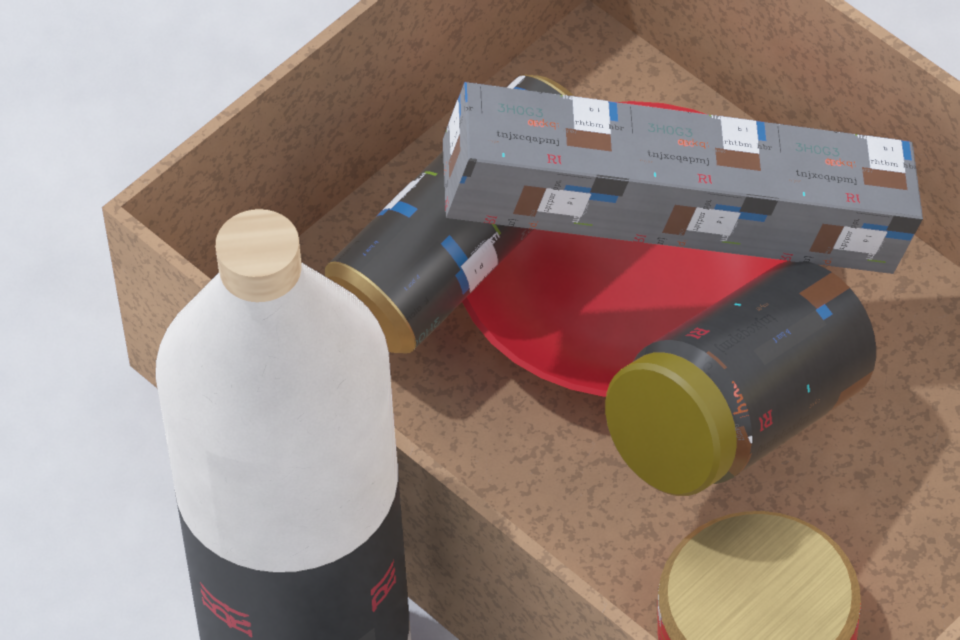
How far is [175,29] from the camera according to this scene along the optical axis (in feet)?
6.08

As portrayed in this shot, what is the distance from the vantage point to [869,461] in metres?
1.70

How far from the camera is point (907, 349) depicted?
1734mm

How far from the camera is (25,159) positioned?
71.34 inches

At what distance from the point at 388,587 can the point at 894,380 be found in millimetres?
292

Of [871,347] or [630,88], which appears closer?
[871,347]

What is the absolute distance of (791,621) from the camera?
1.61m

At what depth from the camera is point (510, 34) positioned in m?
1.82

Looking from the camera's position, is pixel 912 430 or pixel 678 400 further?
pixel 912 430

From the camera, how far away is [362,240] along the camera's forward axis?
66.21 inches

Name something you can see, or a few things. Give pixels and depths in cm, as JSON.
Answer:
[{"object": "bottle", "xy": [283, 449], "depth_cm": 143.2}]

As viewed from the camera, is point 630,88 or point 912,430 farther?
point 630,88

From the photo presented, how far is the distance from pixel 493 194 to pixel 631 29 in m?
0.25

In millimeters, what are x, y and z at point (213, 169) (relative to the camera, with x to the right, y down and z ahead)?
(-116, -65, 1685)

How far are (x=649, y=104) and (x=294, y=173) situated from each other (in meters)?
0.17

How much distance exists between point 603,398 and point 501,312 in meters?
0.06

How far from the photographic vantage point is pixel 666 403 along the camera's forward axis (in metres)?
1.59

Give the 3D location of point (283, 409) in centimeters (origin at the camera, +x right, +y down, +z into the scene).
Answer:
(-7.2, 3.3, 142.5)
